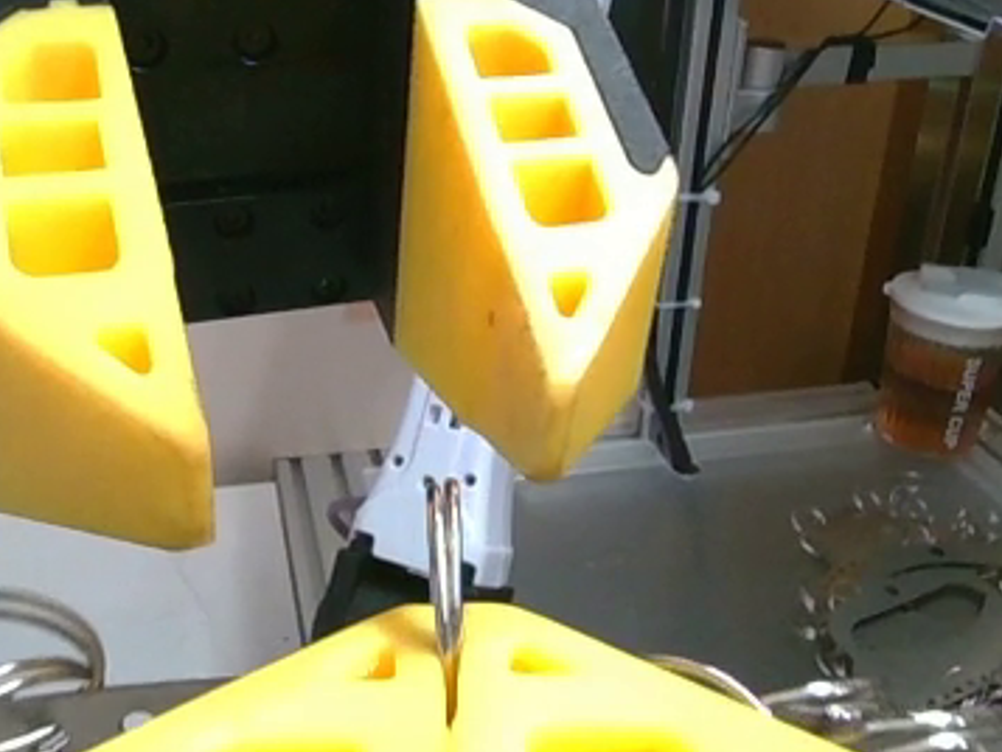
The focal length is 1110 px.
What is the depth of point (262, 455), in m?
0.817
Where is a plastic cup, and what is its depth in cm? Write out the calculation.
Pixel: (955, 318)
Edges: (939, 454), (957, 270)
Apparent size = √((957 − 939)² + (454 − 270)²) = 185 px
Physical size ≈ 14.3 cm
Depth = focal length × physical size ÷ apparent size = 1110 × 14.3 ÷ 185 = 85.8 cm
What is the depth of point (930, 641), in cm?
62.3
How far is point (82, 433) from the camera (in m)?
0.101
